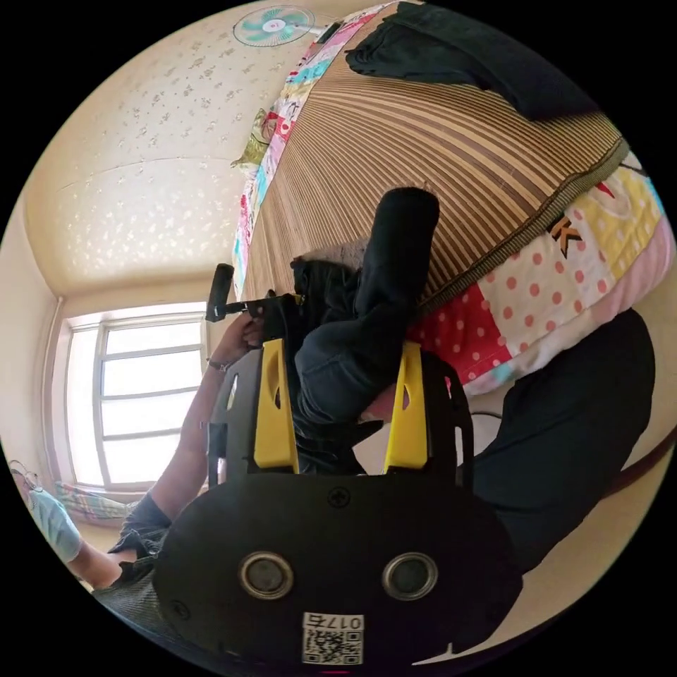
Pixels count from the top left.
From the lens, pixel (187,400) is about 1.7 metres away.
From the lens, pixel (257,292) is about 0.8 metres away.
The 3D distance between pixel (187,400) and pixel (257,292) comes to 1.7 metres.
